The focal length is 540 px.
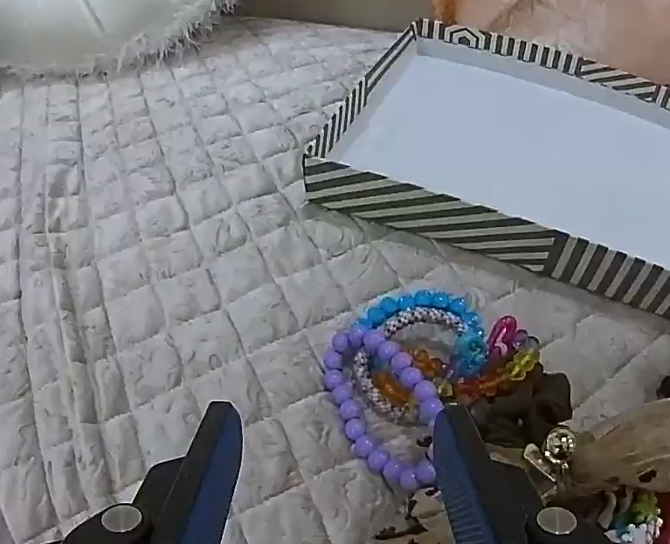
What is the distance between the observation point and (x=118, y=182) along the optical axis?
351mm

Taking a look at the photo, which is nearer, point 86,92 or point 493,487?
point 493,487

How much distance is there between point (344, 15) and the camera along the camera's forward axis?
0.55 metres

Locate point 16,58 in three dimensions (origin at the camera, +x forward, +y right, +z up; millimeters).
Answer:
(441, -317, 216)

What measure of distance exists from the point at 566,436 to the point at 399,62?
0.33 metres

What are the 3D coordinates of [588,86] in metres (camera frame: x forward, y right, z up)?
(0.402, 0.213, 0.158)

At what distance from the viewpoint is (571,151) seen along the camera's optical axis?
360 millimetres

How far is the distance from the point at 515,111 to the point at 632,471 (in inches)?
11.97

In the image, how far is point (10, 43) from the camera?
43.0 cm

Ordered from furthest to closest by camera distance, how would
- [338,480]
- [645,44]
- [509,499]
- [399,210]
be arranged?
[645,44] → [399,210] → [338,480] → [509,499]

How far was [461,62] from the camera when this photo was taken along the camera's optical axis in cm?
43.9

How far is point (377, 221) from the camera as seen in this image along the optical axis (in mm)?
313

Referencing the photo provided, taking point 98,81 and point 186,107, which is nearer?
point 186,107

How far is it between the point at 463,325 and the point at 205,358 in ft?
0.41

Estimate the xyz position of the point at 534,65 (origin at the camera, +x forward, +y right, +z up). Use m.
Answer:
(0.413, 0.168, 0.177)

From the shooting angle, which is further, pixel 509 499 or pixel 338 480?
pixel 338 480

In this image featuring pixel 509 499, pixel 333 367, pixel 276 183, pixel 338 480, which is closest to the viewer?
pixel 509 499

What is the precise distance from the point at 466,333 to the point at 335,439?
0.07 meters

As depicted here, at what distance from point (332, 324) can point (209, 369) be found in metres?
0.06

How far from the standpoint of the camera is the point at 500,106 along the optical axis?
0.40 meters

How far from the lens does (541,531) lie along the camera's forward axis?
0.238 ft

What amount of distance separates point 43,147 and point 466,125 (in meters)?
0.33

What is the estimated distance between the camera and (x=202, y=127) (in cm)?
38.9
